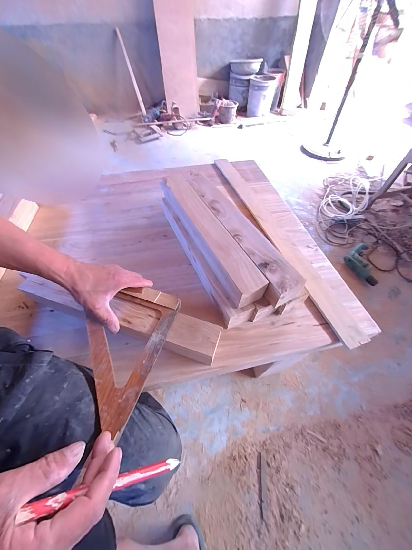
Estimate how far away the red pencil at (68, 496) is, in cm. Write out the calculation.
Opposite edges: (15, 517), (180, 462)
Real size across the view ≈ 17.4 cm
Apparent size = √((180 - 15)² + (517 - 462)²) = 174 px
Focal length ≈ 210 px
Depth = focal length · real size / apparent size = 210 · 17.4 / 174 = 21.0 cm
